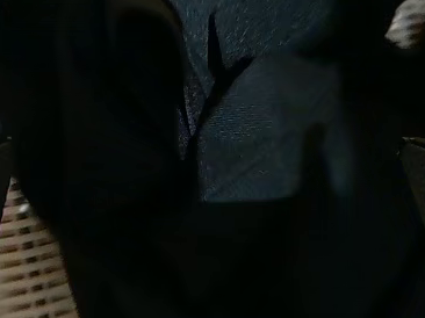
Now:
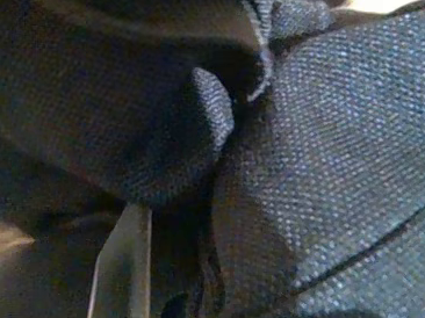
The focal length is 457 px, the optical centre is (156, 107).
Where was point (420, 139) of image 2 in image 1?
moved
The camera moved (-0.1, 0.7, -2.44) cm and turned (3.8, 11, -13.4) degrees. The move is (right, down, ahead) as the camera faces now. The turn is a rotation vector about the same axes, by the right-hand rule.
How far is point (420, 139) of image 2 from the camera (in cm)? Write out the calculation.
In image 1: it moved, so can't triangulate
Depth ≈ 6.7 cm
